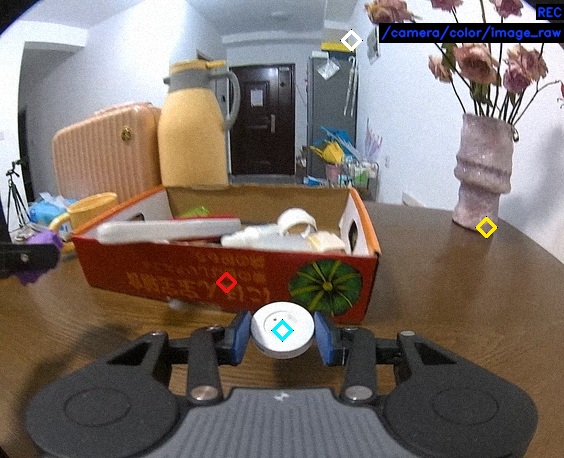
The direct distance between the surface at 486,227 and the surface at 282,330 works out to 0.52 m.
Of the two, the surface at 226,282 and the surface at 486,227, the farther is the surface at 486,227.
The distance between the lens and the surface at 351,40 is 2.38 m.
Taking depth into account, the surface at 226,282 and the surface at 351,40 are 3.58 m apart.
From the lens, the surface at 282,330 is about 0.14 m away.
